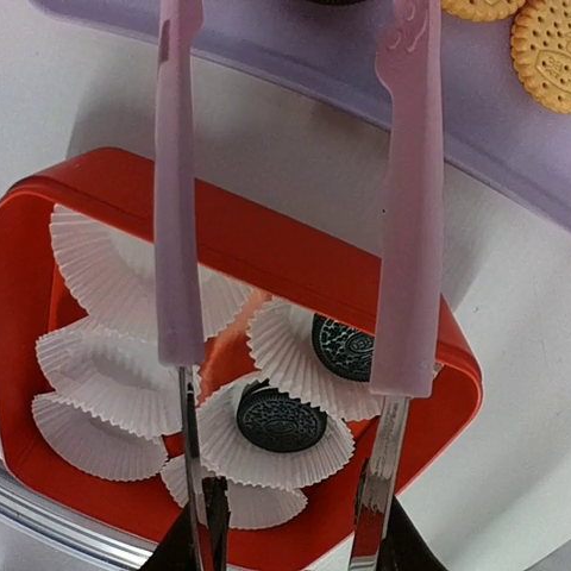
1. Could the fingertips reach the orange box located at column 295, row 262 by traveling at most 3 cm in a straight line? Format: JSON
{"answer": false}
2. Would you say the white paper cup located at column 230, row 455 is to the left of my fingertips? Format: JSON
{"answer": true}
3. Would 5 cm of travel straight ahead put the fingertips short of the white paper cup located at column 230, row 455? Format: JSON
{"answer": true}
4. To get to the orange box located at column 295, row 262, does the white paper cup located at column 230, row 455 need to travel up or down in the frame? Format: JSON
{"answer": "up"}
